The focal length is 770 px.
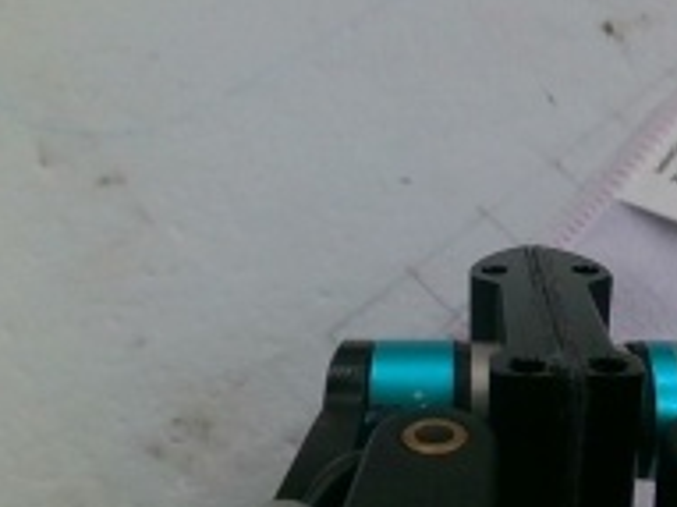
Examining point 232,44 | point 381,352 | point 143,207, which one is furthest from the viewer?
point 232,44

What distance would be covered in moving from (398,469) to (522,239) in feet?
0.285

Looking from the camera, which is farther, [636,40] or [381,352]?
[636,40]

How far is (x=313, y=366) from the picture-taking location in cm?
13.5

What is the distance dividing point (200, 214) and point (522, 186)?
2.49 inches

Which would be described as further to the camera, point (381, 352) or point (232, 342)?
point (232, 342)

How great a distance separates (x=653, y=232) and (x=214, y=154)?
0.291 ft

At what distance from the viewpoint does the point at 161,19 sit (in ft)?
0.585

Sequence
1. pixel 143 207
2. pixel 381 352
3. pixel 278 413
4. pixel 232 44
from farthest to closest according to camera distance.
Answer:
1. pixel 232 44
2. pixel 143 207
3. pixel 278 413
4. pixel 381 352

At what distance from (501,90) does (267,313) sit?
0.071 meters

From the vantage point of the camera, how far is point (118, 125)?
0.537ft

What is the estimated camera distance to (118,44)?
0.575 ft

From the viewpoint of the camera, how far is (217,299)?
5.62 inches

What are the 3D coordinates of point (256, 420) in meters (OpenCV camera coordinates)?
(-0.013, 0.028, 0.131)

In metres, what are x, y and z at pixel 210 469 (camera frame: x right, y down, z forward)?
(-0.020, 0.035, 0.127)

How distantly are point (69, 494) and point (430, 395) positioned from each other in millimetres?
70

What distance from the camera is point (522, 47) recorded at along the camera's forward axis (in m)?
0.171

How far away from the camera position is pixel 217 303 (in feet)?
0.467

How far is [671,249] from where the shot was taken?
5.65 inches

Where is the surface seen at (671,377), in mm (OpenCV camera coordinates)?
(36, 14, 79)

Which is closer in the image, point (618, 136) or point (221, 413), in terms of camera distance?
point (221, 413)

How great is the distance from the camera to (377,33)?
174 millimetres

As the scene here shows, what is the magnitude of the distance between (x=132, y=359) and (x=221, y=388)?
0.053 feet
